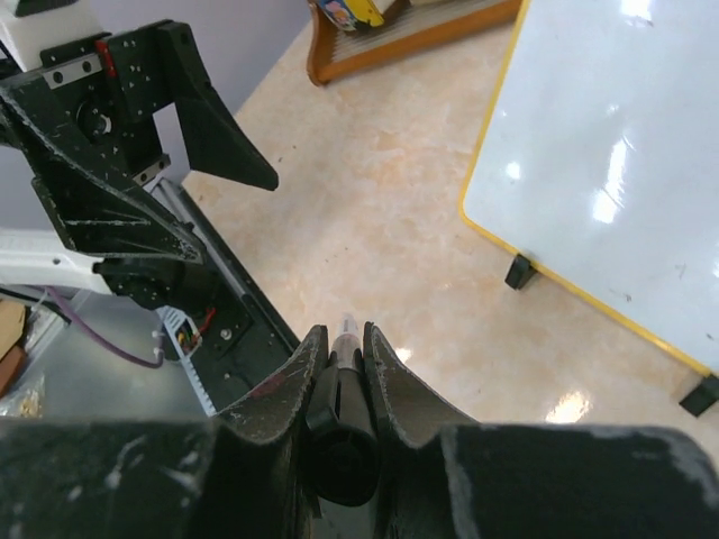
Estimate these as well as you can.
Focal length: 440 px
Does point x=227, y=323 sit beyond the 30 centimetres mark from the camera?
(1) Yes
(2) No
(1)

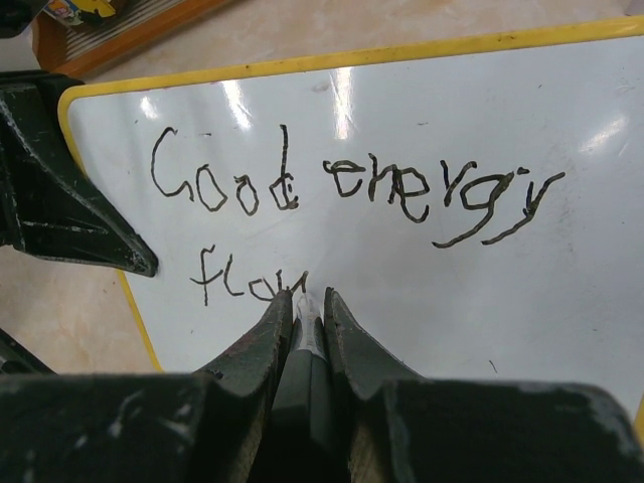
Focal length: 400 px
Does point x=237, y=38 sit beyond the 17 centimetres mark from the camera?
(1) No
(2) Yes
(2)

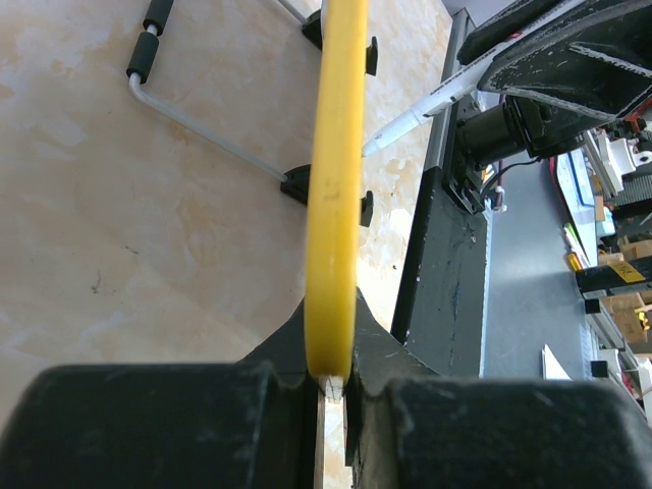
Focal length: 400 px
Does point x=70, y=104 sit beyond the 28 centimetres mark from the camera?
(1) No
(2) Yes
(1)

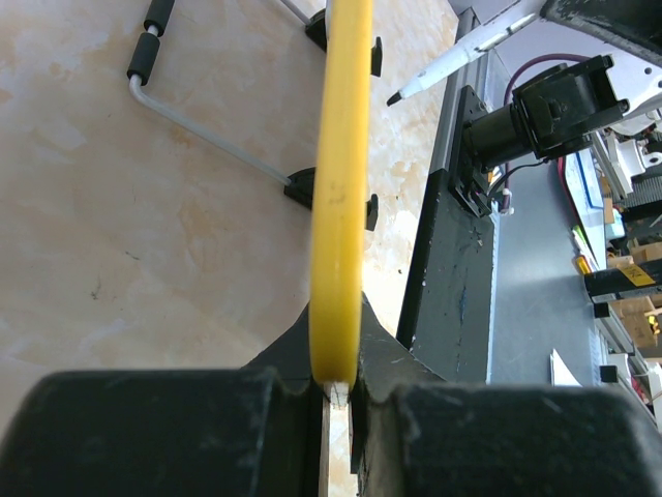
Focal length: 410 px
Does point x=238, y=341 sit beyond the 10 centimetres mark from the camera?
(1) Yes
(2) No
(1)

